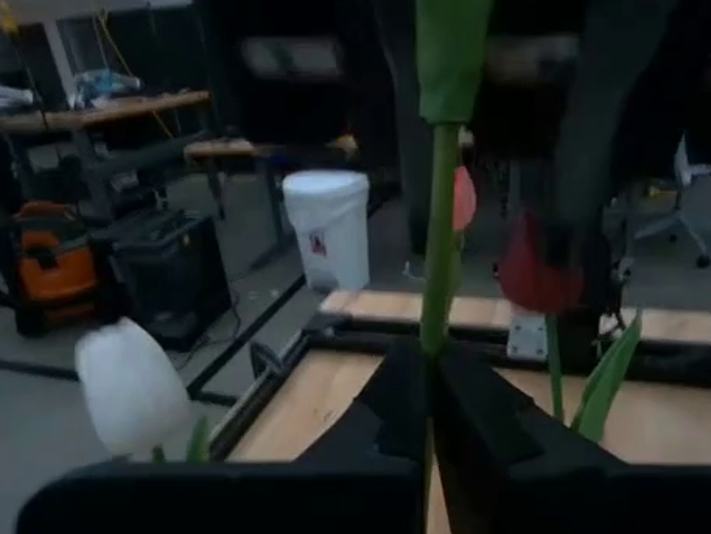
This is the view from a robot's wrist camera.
distance camera to the green tulip stem located at (437,226): 0.10 meters
distance camera to the point at (131,337): 0.19 meters
distance camera to the point at (190,144): 3.29 meters
distance camera to the point at (688,245): 2.85 meters
